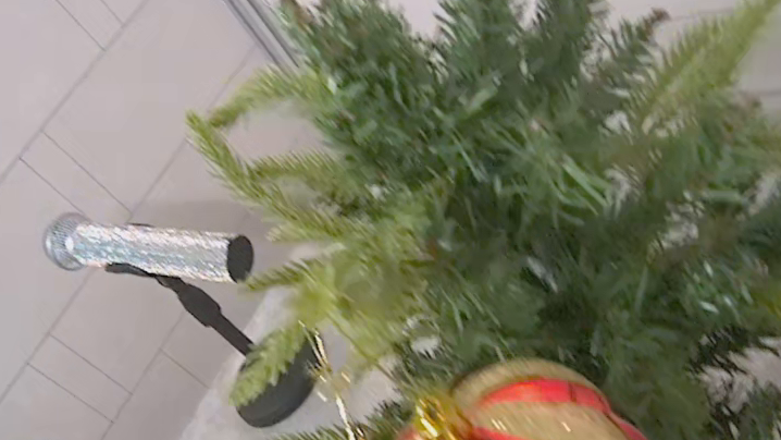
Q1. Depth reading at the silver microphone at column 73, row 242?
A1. Its depth is about 67.2 cm.

